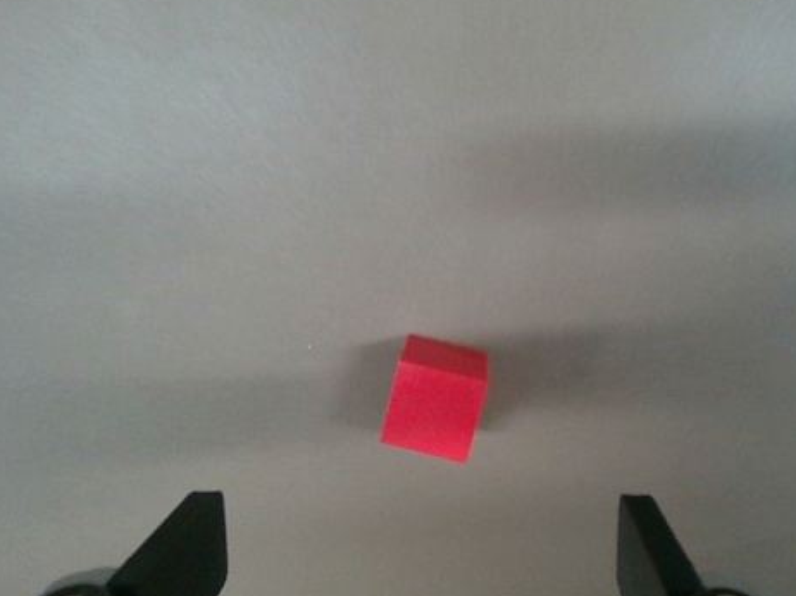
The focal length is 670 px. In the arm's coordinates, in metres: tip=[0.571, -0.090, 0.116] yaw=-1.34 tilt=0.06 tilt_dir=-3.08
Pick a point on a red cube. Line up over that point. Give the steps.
Red cube: at (438, 393)
Where the gripper would land: (440, 411)
Offset right in the picture ≈ 0.000 m
Offset up in the picture ≈ 0.007 m
Picture right, in the arm's axes = (cos(yaw), sin(yaw)) = (cos(-1.34), sin(-1.34)) = (0.229, -0.973)
Picture up, in the arm's axes = (-sin(yaw), cos(yaw)) = (0.973, 0.229)
Move = offset right × picture right + offset up × picture up = 0.000 × (0.229, -0.973) + 0.007 × (0.973, 0.229) = (0.007, 0.002) m
Goal = tip + move = (0.571, -0.090) + (0.007, 0.002) = (0.578, -0.088) m
Length of the move = √(0.007² + 0.002²) = 0.007 m
Already lined up (within 0.02 m)? 0.007 < 0.02, so yes
